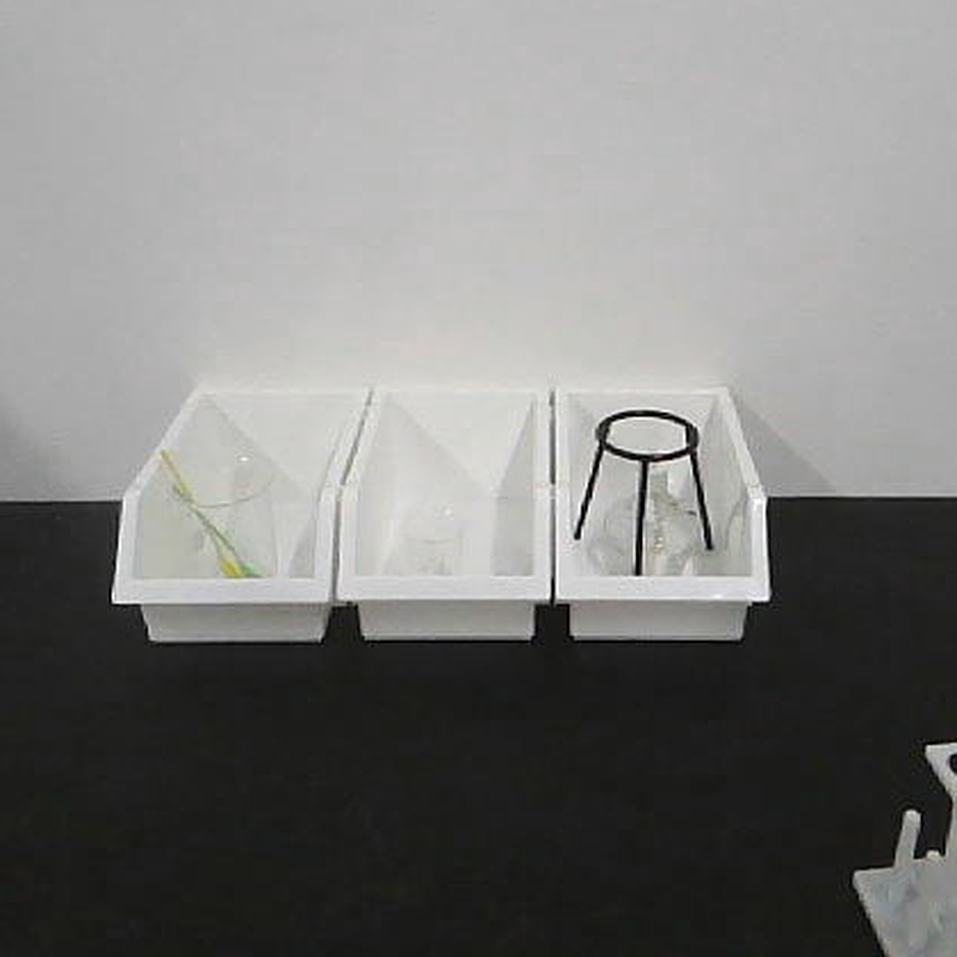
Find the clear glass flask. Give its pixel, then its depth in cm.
(673, 545), 92.0 cm
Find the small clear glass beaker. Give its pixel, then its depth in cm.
(434, 529), 97.0 cm
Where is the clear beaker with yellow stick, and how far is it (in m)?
(233, 516), 0.990 m
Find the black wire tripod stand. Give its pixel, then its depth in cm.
(604, 422), 98.9 cm
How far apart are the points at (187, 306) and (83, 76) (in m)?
0.198
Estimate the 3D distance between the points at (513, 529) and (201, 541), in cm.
26.3
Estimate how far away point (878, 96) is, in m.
0.893
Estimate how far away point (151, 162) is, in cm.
91.2
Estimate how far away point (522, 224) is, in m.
0.933
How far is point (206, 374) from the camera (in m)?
0.981
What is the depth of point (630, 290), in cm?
95.8
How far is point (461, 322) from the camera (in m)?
0.968
